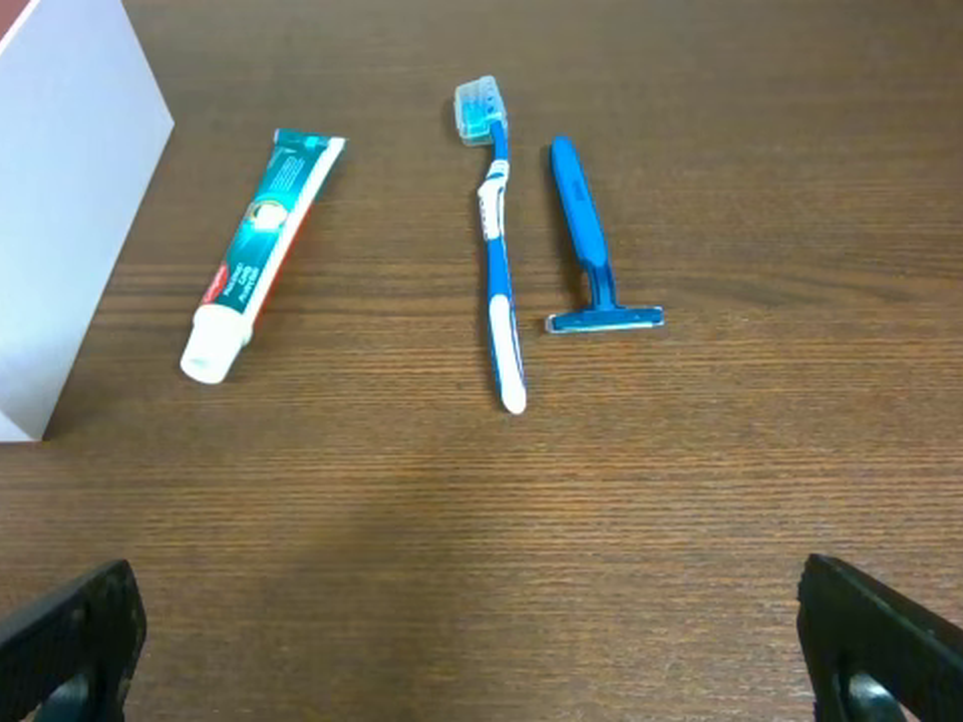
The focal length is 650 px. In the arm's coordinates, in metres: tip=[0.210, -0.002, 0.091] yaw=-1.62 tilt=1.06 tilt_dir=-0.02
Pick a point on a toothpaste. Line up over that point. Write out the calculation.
Toothpaste: pixel (305, 151)
Where the gripper would land: (466, 710)
Error right in the image: about -0.077 m
Error up in the image: about 0.235 m
Image right, in the arm's axes = (cos(yaw), sin(yaw)) = (cos(-1.62), sin(-1.62)) = (-0.049, -0.999)
Image up, in the arm's axes = (-sin(yaw), cos(yaw)) = (0.999, -0.049)
Move = error right * image right + error up * image up = -0.077 * (-0.049, -0.999) + 0.235 * (0.999, -0.049) = (0.239, 0.065) m
Goal = tip + move = (0.210, -0.002) + (0.239, 0.065) = (0.449, 0.063) m
Distance to move = sqrt(0.239^2 + 0.065^2) = 0.248 m
Lined up already (within 0.02 m)? 0.248 >= 0.02, so no
